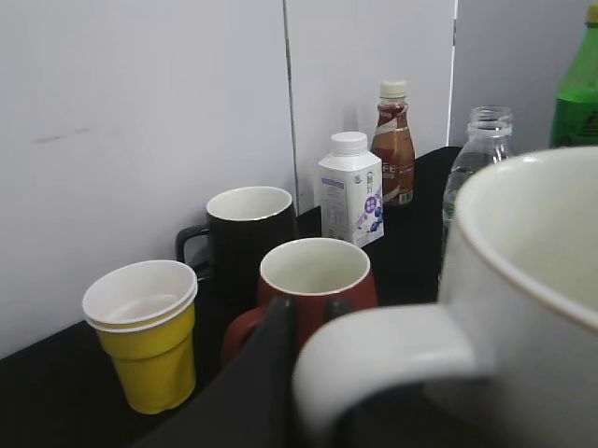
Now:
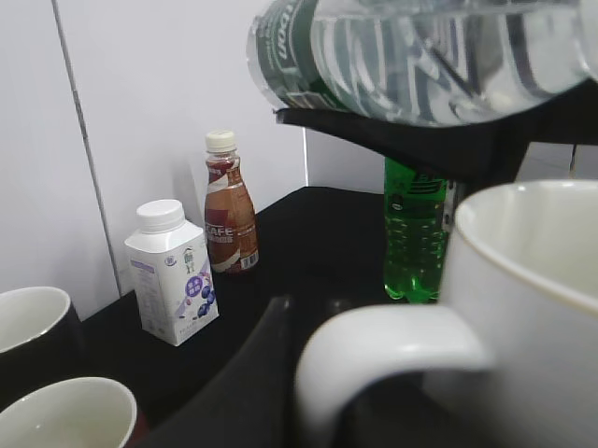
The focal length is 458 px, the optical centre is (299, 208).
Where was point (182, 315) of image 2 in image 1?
[360, 227]
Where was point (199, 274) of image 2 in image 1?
[375, 196]
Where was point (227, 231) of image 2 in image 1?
[391, 168]
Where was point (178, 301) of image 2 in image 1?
[359, 214]
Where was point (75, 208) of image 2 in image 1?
[277, 136]
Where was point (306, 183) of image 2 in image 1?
[447, 143]
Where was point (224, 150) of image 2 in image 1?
[396, 96]
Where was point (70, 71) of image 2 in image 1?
[286, 22]
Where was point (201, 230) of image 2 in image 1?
[379, 159]
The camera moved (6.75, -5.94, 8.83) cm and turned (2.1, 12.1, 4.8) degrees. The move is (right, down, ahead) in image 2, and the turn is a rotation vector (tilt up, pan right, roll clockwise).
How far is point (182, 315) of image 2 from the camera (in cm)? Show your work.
In image 1: (360, 227)
Lens distortion: small
With the camera's turn undone = (360, 227) rotated by (-2.1, -12.1, -4.8) degrees = (265, 243)
Disparity in x = 265 - 182 = 83 px
Pixels from centre = 265 - 299 = -34 px
Depth = (focal length * move right - pixels from centre * move ahead) / disparity = (458 * 6.75 - (-34) * 8.83) / 83 = (3091.5 - (-300.22)) / 83 = 3391.72 / 83 = 40.9 cm
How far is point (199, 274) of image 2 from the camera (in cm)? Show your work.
In image 1: (375, 196)
Lens distortion: small
With the camera's turn undone = (375, 196) rotated by (-2.1, -12.1, -4.8) degrees = (277, 211)
Disparity in x = 277 - 199 = 78 px
Pixels from centre = 277 - 299 = -22 px
Depth = (focal length * move right - pixels from centre * move ahead) / disparity = (458 * 6.75 - (-22) * 8.83) / 78 = (3091.5 - (-194.26)) / 78 = 3285.76 / 78 = 42.1 cm
